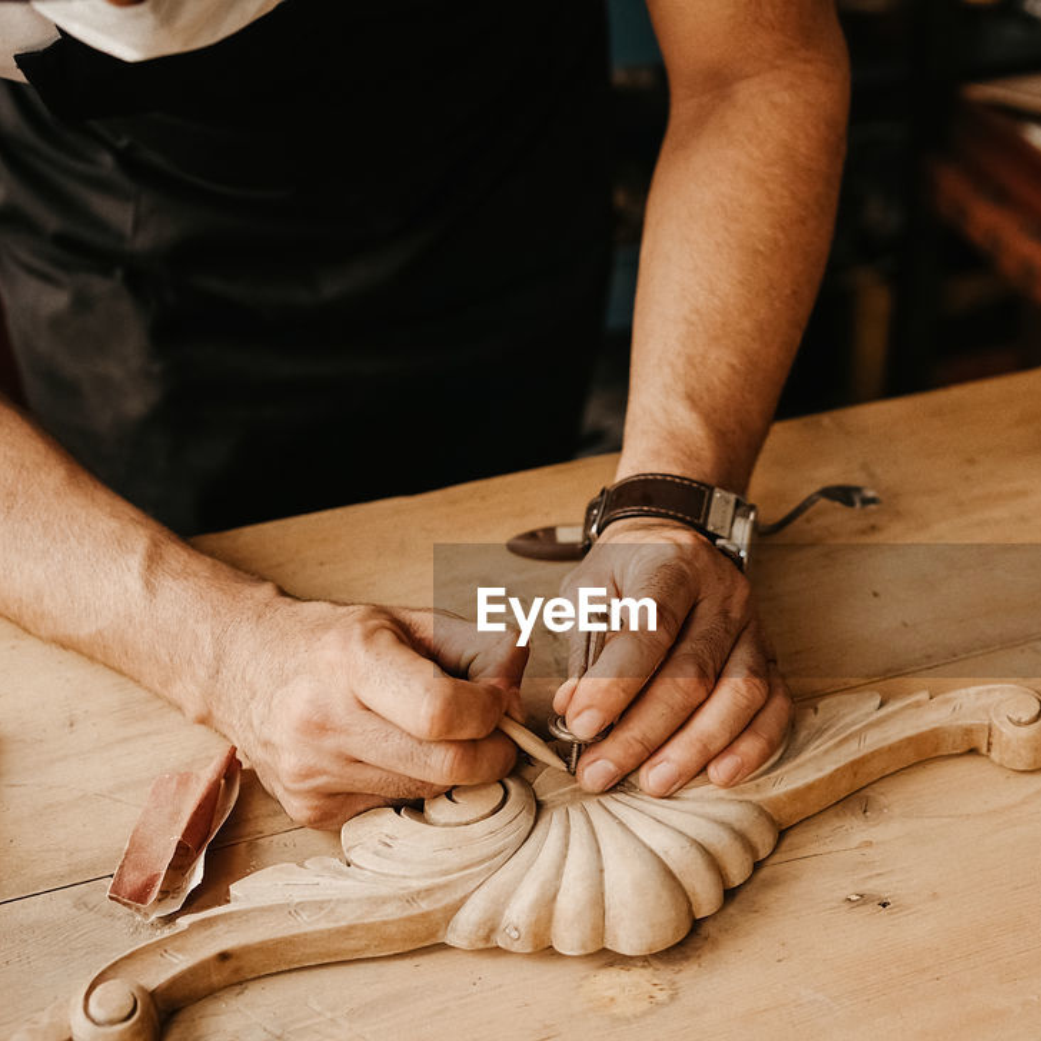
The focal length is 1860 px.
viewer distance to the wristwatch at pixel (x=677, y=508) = 78.6 cm
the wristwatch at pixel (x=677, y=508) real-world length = 7.2 cm
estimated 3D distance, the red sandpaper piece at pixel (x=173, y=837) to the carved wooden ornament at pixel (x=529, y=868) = 13.5 cm
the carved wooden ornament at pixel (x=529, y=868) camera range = 66.8 cm
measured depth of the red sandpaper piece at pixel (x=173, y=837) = 68.9 cm
